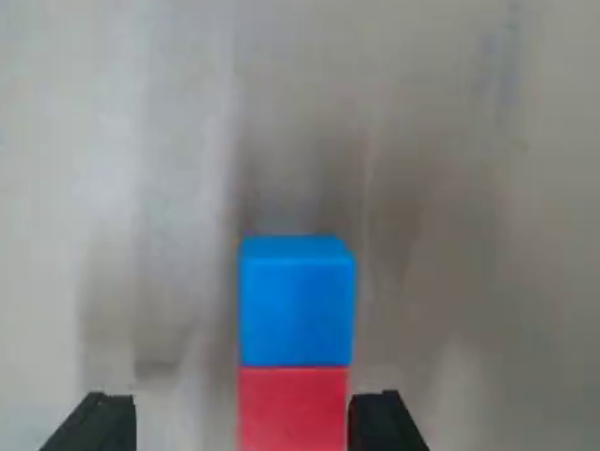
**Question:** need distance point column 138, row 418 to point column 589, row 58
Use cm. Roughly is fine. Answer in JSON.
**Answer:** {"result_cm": 22}

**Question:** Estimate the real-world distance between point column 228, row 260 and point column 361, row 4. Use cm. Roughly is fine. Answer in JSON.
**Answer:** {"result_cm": 10}

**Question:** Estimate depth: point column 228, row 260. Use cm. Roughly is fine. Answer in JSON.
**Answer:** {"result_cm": 18}

